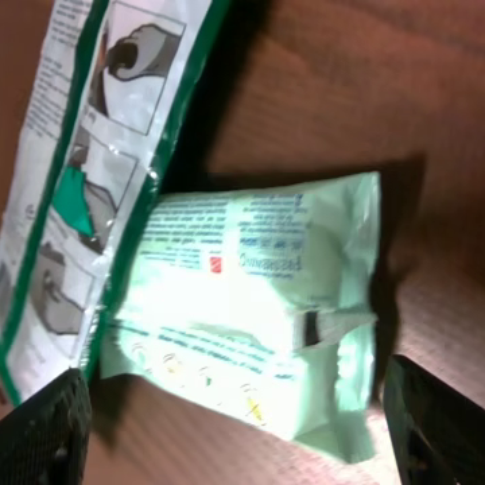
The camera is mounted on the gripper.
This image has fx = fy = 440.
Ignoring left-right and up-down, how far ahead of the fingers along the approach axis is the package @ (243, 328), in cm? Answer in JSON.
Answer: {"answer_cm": 4.0}
